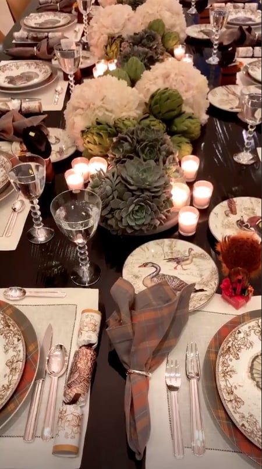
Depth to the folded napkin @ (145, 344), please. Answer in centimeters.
92.6 cm
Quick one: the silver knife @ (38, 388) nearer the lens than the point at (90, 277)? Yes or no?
yes
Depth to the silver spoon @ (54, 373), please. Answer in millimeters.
942 mm
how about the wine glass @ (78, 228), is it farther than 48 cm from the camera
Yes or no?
yes
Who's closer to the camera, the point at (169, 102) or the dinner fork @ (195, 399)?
the dinner fork @ (195, 399)
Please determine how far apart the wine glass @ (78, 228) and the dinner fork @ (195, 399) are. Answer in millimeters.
372 mm
